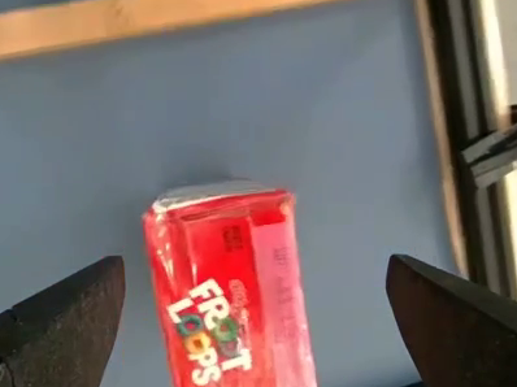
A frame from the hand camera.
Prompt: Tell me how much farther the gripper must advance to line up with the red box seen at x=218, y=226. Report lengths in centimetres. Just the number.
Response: 1.5

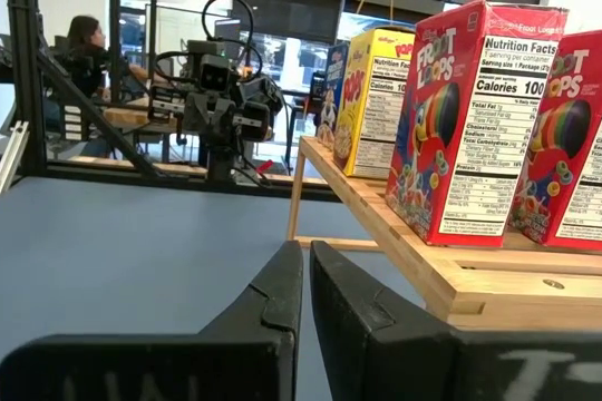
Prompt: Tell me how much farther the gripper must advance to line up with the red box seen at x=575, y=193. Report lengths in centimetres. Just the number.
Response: 9.2

